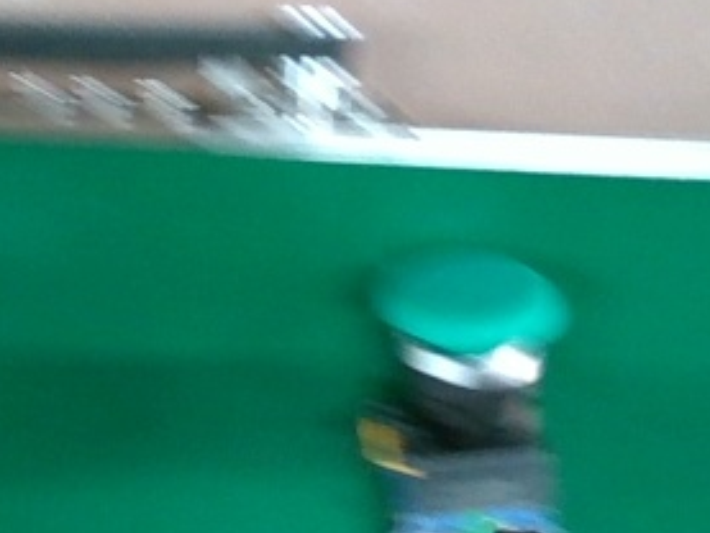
Q1. From where this photo was taken, how far away is pixel (x=55, y=278)? Tell me briefly.
A1. Roughly 23.5 cm.

Q2. Tell me the distance between the camera and pixel (x=170, y=398). Tell me briefly.
A2. The depth is 24.9 cm.

Q3. Who's farther from the camera here, pixel (x=480, y=360) or pixel (x=670, y=126)? Tell me briefly.
A3. Pixel (x=670, y=126) is more distant.

Q4. In this picture, how far from the camera is pixel (x=88, y=493)? Tell me briefly.
A4. The camera is 25.4 cm from pixel (x=88, y=493).

